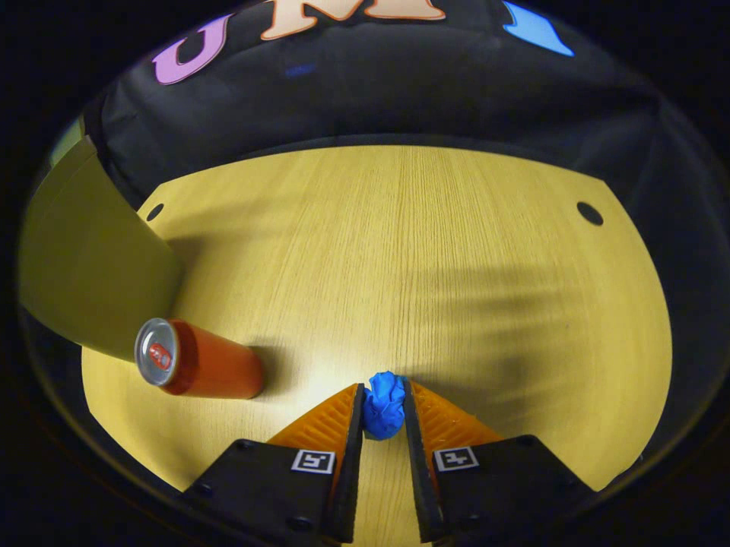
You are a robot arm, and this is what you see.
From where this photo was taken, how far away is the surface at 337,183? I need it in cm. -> 30.2 cm
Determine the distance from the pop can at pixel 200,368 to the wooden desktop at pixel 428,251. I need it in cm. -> 21.3 cm
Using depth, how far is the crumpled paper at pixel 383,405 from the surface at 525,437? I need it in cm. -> 8.0 cm
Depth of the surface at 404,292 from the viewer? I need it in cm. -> 21.0 cm
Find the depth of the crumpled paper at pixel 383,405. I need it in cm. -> 11.9 cm
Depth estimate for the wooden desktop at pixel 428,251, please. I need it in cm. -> 23.1 cm
